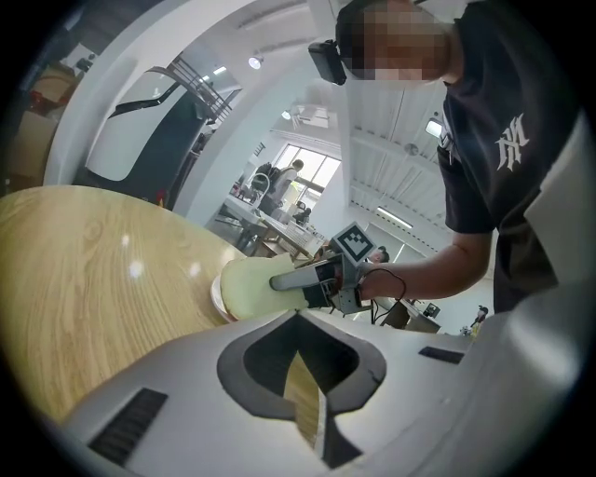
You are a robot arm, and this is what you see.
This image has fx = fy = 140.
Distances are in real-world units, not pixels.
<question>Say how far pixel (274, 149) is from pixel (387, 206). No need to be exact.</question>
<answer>They're about 20 ft apart.</answer>
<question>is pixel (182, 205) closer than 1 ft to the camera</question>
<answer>no</answer>
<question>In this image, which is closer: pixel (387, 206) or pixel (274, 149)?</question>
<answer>That would be pixel (387, 206).</answer>
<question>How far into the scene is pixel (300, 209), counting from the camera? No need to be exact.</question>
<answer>The camera is 12 ft from pixel (300, 209).</answer>
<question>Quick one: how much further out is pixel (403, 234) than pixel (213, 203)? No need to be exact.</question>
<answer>Pixel (403, 234) sits 12 ft further back.</answer>
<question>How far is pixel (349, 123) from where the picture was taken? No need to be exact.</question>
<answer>Its depth is about 6 ft.</answer>
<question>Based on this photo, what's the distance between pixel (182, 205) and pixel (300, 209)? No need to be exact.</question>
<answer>Roughly 10 ft in a straight line.</answer>
